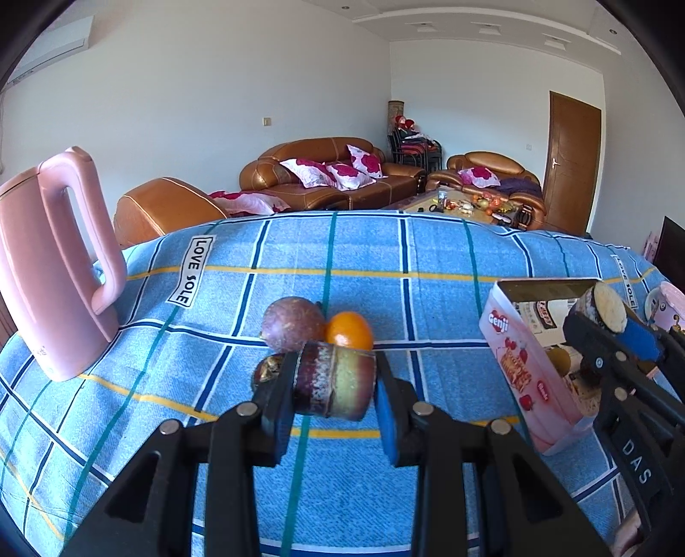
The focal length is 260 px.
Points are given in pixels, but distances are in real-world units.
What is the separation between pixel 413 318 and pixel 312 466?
15.3 cm

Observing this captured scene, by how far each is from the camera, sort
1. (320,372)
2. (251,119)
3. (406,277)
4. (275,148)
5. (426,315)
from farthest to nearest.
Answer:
(275,148) > (251,119) > (406,277) > (426,315) > (320,372)

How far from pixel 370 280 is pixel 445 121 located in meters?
4.248

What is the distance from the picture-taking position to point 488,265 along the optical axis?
0.252 metres

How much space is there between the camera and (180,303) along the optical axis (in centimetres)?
24.3

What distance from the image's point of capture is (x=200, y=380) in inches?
6.92

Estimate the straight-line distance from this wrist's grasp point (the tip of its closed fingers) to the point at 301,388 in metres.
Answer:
0.041

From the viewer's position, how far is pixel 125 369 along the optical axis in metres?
0.178

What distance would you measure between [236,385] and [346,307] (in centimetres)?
11.8

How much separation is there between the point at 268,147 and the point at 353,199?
1.093 meters

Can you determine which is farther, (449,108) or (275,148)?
(449,108)

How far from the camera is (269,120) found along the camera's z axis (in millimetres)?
2137

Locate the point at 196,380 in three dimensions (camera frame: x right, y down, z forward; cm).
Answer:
(-10.7, 6.8, 17.4)

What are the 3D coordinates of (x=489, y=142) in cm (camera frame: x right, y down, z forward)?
(229.5, -223.6, 290.3)

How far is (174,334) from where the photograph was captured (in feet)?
0.698

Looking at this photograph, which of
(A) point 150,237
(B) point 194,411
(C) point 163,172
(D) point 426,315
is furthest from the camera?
(C) point 163,172

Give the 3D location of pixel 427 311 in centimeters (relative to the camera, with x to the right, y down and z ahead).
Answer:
(8.7, 1.7, 23.6)

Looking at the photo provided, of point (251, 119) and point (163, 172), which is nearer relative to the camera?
point (163, 172)

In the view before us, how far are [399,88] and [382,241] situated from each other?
4.556m

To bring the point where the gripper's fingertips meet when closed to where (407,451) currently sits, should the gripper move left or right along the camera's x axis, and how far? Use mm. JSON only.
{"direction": "right", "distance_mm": 21}

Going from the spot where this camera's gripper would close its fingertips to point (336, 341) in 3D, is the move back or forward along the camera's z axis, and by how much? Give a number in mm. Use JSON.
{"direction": "forward", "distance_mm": 56}

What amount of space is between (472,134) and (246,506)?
14.292 ft

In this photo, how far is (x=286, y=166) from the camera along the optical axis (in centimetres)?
207.5

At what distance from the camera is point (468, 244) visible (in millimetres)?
261

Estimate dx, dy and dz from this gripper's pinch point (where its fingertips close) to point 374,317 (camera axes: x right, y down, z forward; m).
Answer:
(0.036, -0.013, 0.102)

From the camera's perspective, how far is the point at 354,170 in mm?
2353
